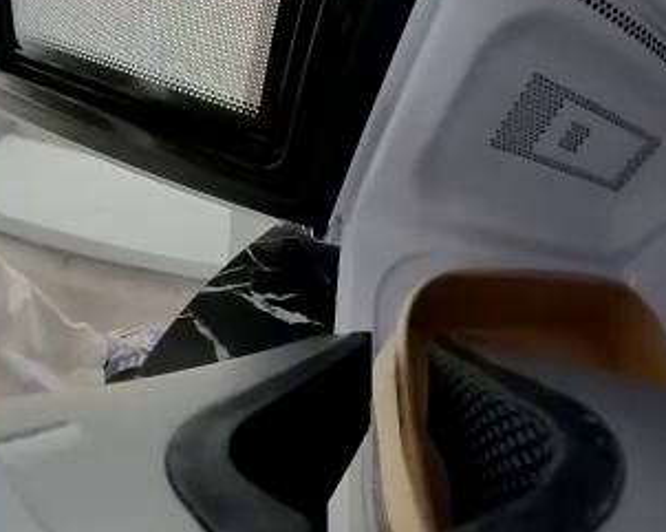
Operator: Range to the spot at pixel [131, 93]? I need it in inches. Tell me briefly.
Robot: 7.7 in, roughly.
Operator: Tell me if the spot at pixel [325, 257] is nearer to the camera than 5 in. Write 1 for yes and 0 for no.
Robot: 0
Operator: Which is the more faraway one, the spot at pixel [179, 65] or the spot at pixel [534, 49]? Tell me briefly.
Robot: It's the spot at pixel [179, 65].
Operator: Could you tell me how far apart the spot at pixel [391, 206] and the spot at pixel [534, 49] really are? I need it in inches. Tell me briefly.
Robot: Roughly 5.2 in in a straight line.
